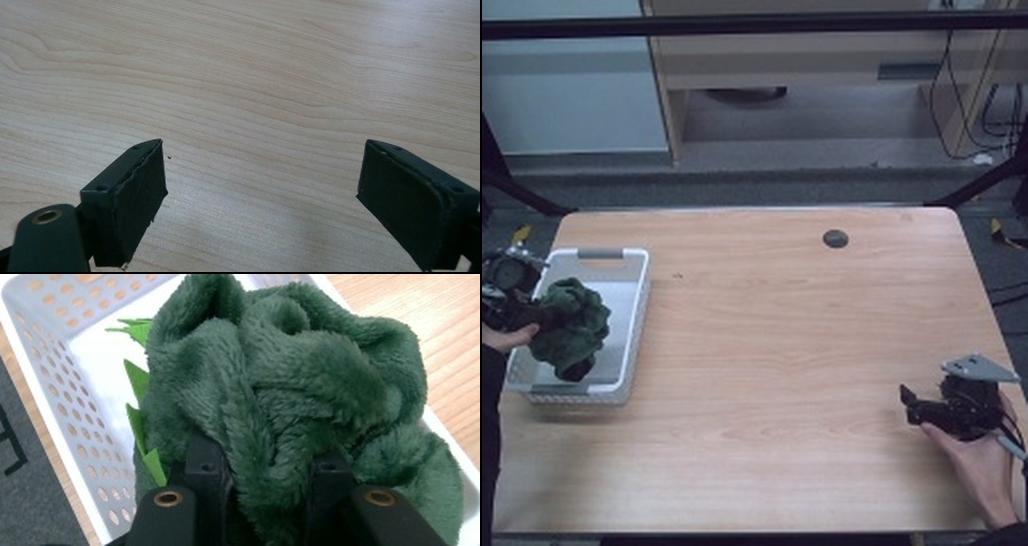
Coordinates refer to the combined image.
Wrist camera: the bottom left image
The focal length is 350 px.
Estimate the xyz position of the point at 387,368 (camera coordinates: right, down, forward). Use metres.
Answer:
(0.041, -0.012, 0.101)

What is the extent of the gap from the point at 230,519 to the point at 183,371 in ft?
0.126

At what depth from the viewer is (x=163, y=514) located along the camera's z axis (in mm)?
65

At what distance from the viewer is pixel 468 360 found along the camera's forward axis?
0.853 feet

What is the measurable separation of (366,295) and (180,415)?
0.233 metres

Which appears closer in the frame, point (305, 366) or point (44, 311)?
point (305, 366)

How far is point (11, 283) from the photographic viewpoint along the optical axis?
0.209 metres

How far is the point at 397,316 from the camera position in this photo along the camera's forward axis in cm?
27.1

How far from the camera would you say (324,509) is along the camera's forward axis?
79mm

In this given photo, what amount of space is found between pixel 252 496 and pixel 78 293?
0.228 meters

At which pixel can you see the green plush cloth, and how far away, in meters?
(296,392), 0.081 meters

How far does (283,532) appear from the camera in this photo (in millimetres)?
83

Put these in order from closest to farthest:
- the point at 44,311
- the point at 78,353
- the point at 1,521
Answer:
the point at 44,311, the point at 78,353, the point at 1,521

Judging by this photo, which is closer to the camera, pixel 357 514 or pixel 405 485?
pixel 357 514

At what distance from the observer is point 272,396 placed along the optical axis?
81mm

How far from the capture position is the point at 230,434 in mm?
81

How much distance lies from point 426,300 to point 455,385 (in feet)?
0.224

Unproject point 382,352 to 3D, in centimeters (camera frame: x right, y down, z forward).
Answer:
(4.0, -1.6, 10.1)
